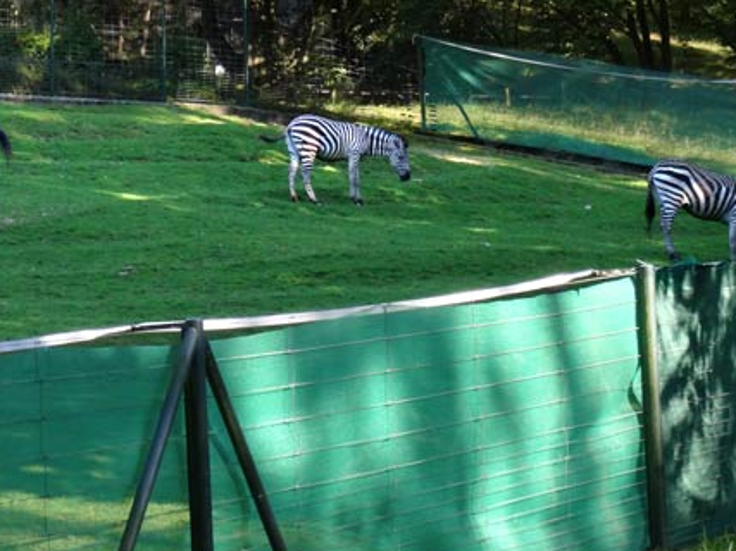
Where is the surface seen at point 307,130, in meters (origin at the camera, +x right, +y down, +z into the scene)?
(-0.91, -2.20, 24.36)

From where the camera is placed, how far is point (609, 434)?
9.06m

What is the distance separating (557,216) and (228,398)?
17.8 meters

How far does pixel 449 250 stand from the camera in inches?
803

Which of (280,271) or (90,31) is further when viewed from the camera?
(90,31)

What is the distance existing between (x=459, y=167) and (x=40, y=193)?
8.47 m

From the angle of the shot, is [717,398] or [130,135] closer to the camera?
[717,398]

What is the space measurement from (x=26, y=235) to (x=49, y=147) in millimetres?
6701

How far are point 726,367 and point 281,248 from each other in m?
10.5

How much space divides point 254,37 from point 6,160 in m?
11.2

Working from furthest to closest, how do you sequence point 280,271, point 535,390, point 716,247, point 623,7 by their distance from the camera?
point 623,7 > point 716,247 > point 280,271 > point 535,390

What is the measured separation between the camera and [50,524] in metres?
6.44

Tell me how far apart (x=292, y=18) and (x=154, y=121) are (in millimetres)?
11484

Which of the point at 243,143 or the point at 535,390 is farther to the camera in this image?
the point at 243,143

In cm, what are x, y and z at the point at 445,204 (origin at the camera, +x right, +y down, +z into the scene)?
(119, -110, 2476)

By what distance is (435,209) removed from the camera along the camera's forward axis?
24294 millimetres

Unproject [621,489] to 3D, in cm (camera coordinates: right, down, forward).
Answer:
(143, 121, 915)

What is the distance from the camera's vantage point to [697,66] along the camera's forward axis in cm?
4942

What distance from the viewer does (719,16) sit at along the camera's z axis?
143 ft

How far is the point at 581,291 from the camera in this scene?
8784 mm

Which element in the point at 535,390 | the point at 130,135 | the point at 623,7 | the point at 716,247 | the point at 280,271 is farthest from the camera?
the point at 623,7

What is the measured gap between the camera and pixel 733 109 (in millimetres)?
28207

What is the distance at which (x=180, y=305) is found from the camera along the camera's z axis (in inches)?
635
